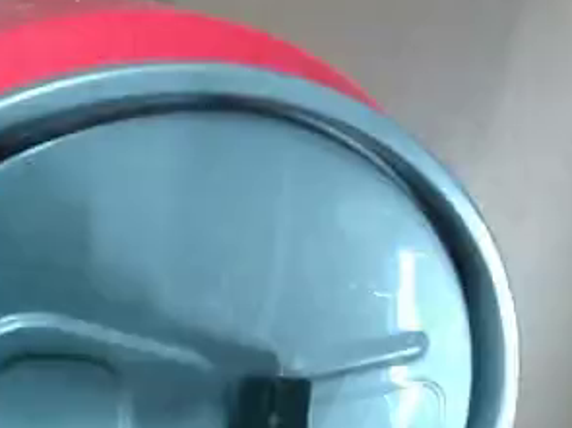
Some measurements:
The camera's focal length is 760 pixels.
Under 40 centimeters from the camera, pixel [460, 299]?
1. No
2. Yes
2. Yes
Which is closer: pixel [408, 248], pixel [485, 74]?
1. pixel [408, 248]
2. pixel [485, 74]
1. pixel [408, 248]
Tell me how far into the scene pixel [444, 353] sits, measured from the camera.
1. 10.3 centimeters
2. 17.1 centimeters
2. 17.1 centimeters
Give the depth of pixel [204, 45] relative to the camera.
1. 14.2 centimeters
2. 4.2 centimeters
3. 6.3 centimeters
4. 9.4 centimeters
1. 14.2 centimeters
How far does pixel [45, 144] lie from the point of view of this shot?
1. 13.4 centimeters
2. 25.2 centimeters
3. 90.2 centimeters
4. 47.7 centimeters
1. 13.4 centimeters
